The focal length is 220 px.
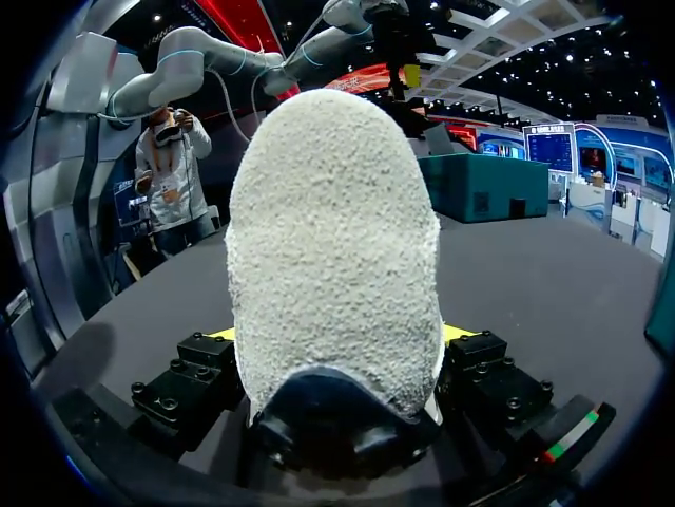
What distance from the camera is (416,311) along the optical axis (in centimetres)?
5.2

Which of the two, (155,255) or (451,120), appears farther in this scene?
(451,120)

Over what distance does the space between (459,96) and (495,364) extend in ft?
23.900

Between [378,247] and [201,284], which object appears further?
[201,284]

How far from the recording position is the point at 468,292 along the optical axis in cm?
18.3

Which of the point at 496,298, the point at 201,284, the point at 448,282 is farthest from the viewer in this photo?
the point at 201,284

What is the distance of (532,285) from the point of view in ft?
0.542

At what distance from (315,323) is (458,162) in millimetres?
465

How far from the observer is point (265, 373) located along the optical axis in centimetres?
5.1

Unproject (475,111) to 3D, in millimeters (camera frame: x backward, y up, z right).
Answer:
(-4903, 3874, 3908)

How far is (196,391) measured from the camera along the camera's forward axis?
4.6 centimetres

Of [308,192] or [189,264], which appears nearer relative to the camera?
[308,192]

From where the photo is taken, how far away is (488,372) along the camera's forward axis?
54mm

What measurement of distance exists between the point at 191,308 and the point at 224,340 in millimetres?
161

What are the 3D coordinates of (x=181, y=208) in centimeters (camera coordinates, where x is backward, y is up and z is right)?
(-98.2, 18.7, -87.4)

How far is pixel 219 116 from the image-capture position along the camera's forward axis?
224.2 centimetres

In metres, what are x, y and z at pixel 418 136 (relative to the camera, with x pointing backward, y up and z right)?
(-2.448, 1.317, 0.939)

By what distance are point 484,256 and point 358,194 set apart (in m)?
0.271

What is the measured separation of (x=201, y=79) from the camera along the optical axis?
0.335m

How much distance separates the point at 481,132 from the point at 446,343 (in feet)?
22.901

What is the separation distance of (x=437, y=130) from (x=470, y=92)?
6403 millimetres

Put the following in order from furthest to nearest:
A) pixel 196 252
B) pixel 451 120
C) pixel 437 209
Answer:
1. pixel 451 120
2. pixel 437 209
3. pixel 196 252

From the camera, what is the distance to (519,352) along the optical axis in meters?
0.100
